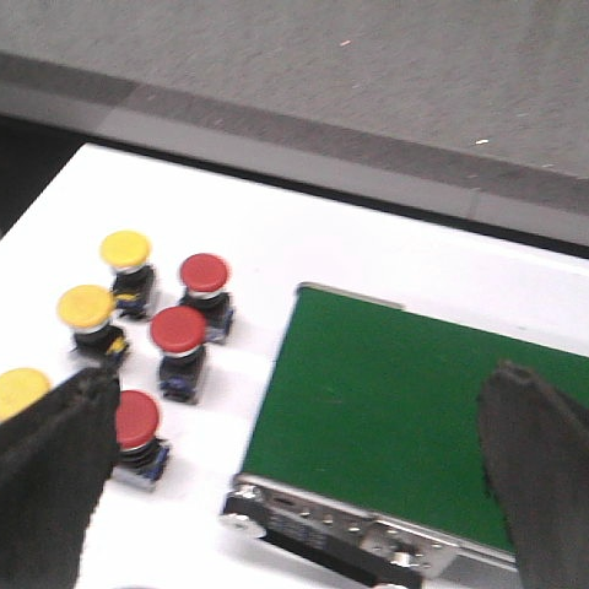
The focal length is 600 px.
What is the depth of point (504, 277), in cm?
56.2
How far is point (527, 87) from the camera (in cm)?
50.5
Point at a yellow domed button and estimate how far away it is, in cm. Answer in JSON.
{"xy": [17, 387], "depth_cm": 37.2}
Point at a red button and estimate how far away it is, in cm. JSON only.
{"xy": [138, 410], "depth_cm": 36.7}
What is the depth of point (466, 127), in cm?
53.3
